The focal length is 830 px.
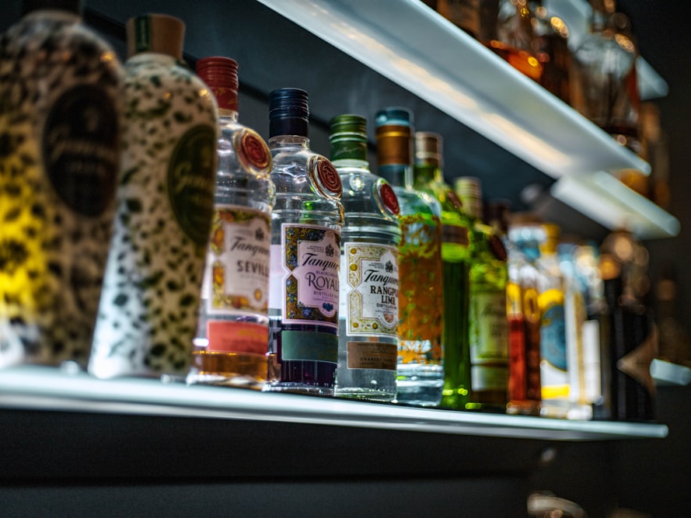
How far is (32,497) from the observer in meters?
0.85

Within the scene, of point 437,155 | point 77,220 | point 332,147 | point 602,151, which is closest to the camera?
point 77,220

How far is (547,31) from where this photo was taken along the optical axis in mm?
1759

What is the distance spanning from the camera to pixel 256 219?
0.75 metres

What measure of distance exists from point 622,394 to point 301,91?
3.24 ft

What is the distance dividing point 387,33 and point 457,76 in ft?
0.63

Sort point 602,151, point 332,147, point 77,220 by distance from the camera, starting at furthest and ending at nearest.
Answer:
point 602,151, point 332,147, point 77,220

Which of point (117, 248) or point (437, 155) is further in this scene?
point (437, 155)

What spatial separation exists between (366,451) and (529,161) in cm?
75

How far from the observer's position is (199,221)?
616 mm

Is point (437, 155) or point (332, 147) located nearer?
point (332, 147)

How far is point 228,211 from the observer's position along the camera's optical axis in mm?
733

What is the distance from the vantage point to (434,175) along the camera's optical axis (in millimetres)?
1248

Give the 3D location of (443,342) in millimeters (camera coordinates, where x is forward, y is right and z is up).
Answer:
(1153, 136, -115)

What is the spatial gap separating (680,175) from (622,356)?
102 cm

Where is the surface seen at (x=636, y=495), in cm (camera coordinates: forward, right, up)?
(225, 79, -64)

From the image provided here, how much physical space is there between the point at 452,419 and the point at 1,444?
496 mm

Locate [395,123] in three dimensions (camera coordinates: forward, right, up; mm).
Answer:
(1099, 66, 180)

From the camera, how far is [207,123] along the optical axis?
0.63 metres

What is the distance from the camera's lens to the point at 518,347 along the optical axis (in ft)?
4.47

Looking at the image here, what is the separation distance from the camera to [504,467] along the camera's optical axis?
1615 mm

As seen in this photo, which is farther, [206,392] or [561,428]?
[561,428]

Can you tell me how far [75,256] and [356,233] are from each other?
0.51 meters
